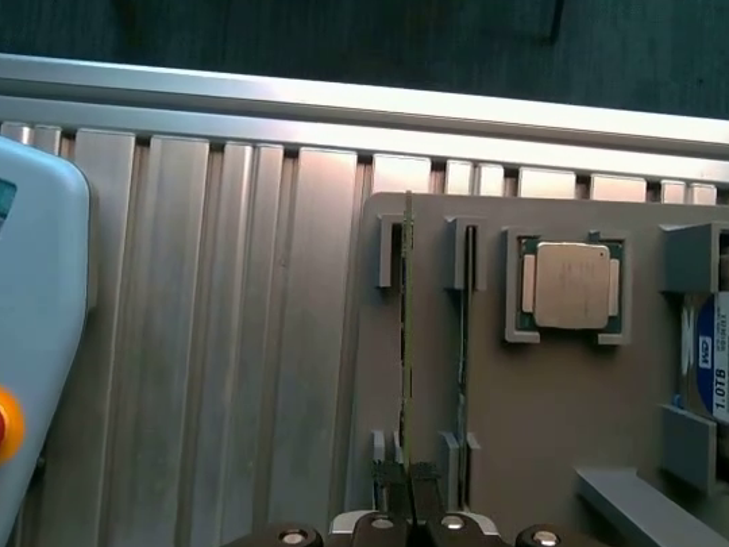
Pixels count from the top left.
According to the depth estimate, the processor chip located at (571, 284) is 263 millimeters from the camera.
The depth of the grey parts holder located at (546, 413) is 275 millimeters.
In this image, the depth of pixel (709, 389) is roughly 246 millimeters.
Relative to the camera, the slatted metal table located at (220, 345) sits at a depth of 284 millimeters.
